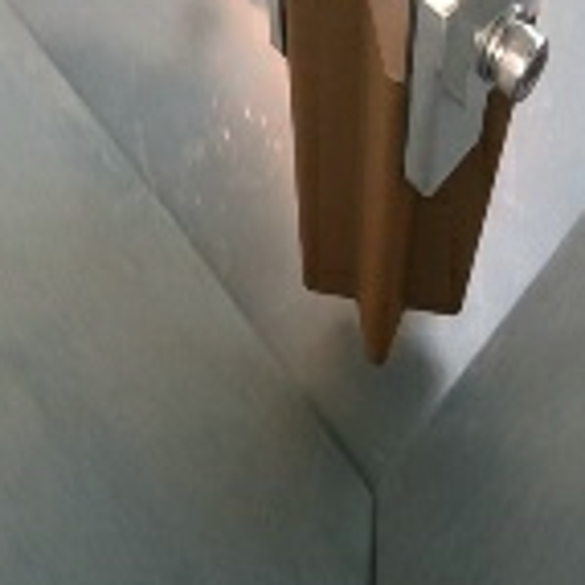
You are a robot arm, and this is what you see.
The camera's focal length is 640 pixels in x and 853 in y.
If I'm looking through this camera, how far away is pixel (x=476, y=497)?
17.1 cm
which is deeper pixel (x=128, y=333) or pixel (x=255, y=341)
pixel (x=255, y=341)
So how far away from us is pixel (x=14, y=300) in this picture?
18.1 cm
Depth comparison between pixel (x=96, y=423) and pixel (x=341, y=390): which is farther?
pixel (x=341, y=390)
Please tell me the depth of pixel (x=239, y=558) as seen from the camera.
16.2 cm
